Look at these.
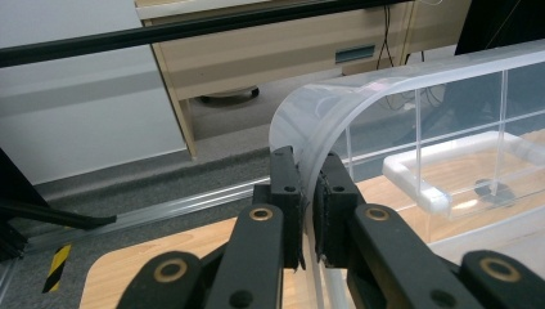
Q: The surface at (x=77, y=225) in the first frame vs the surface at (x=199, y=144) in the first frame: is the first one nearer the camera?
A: Yes
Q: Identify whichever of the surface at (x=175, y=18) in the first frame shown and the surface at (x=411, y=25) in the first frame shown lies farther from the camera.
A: The surface at (x=411, y=25) in the first frame shown
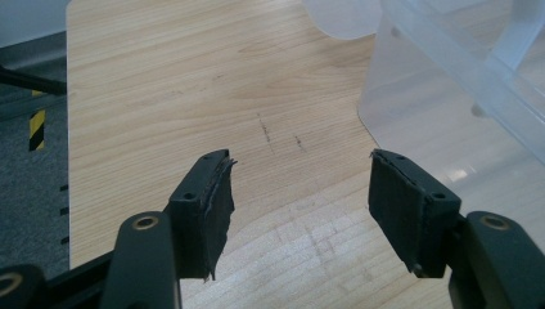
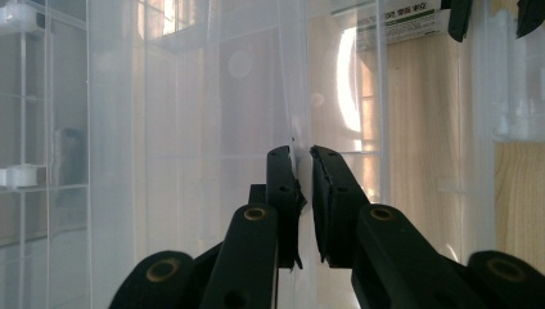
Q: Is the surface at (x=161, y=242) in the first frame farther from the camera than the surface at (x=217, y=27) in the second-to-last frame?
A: Yes
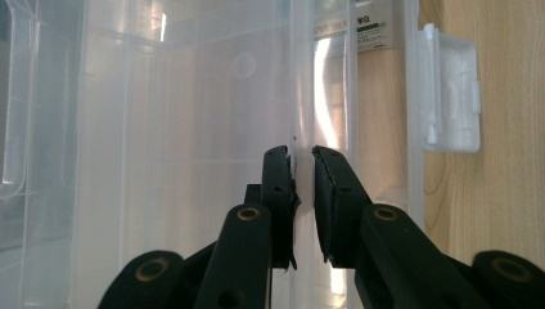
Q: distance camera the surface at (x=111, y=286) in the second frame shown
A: 5.0 cm
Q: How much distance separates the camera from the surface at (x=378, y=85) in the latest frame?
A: 24.3 cm
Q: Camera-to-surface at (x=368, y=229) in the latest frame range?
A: 6.6 cm
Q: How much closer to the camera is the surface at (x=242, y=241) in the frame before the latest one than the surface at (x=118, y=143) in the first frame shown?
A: 120.5 cm
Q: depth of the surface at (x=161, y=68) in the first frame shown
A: 113.8 cm
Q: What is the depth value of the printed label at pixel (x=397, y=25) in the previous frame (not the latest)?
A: 21.2 cm
